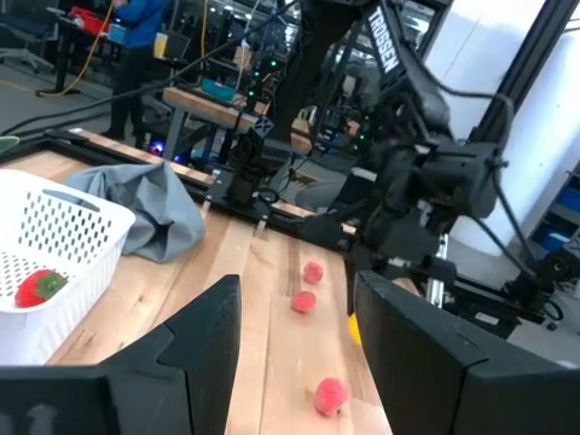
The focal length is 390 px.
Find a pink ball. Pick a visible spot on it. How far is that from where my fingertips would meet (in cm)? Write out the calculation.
Where the fingertips would meet: at (296, 289), depth ≈ 11.0 cm
Pink ball: at (332, 393), depth ≈ 36.3 cm
Ahead = object depth - fingertip depth = 36.3 - 11.0 = 25.3 cm
Right of the fingertips ≈ 5.8 cm
Down from the fingertips ≈ 14.1 cm
Total distance = √(ahead² + right² + down²) = √(25.3² + 5.8² + 14.1²) = 29.5 cm
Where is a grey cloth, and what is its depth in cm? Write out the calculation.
Position in the image: (141, 186)
Edge pixels: (109, 165), (182, 253)
Size in pixels = √((182 - 109)² + (253 - 165)²) = 114 px
True size ≈ 16.3 cm
Depth = focal length · true size / size in pixels = 390 · 16.3 / 114 = 55.8 cm
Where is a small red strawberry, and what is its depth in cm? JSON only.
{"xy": [42, 284], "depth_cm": 34.0}
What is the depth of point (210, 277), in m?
0.517
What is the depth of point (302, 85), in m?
0.630
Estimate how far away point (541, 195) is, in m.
4.278
